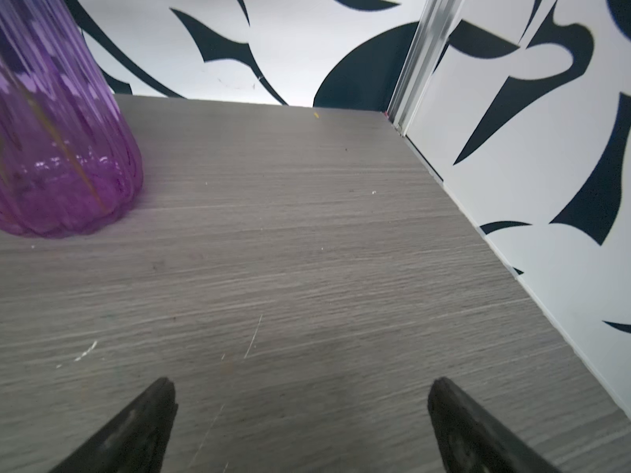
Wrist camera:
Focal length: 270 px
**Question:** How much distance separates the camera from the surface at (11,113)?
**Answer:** It's about 4.9 in away.

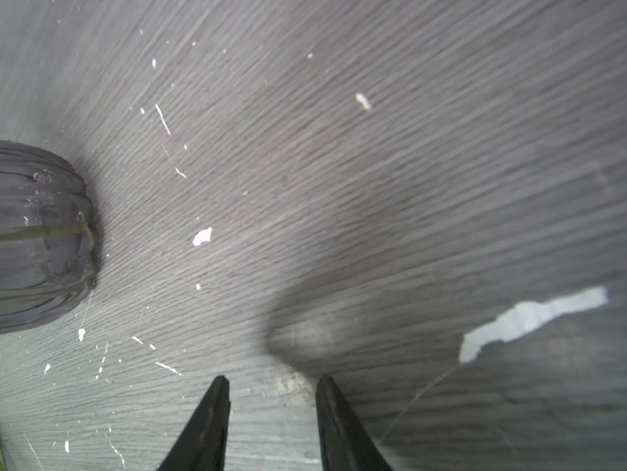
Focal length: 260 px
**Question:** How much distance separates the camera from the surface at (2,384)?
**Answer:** It's about 9.2 in away.

